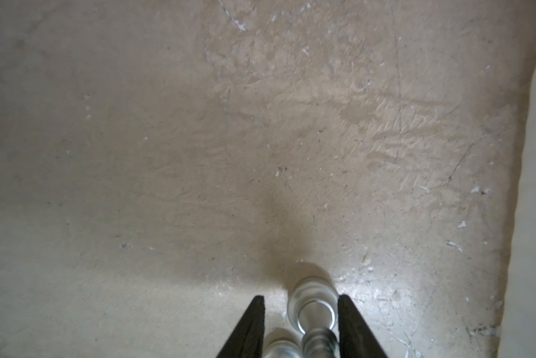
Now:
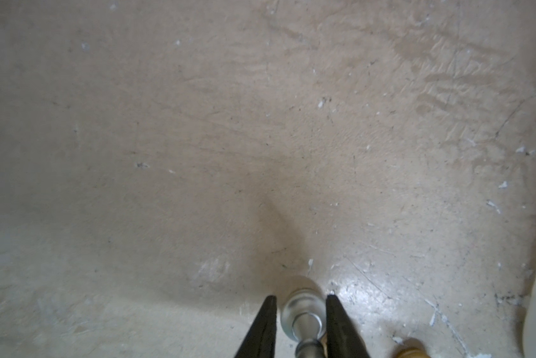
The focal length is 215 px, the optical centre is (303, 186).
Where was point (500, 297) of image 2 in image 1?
[472, 330]
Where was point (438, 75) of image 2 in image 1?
[385, 133]
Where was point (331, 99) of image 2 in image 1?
[286, 167]
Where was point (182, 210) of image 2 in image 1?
[164, 280]
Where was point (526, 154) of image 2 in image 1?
[481, 193]
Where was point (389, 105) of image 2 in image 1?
[341, 166]
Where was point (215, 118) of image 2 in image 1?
[185, 197]
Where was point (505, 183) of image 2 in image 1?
[463, 223]
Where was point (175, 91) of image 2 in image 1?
[148, 179]
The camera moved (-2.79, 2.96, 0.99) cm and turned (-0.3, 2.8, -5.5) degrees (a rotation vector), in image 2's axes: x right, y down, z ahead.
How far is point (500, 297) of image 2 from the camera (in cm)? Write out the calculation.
Match in image 1: (472, 330)
Lens distortion: small, but non-square pixels can throw off triangulation
Depth ≈ 12.7 cm
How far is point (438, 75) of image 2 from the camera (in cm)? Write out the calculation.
Match in image 1: (385, 133)
Lens distortion: small, but non-square pixels can throw off triangulation
Depth ≈ 11.1 cm
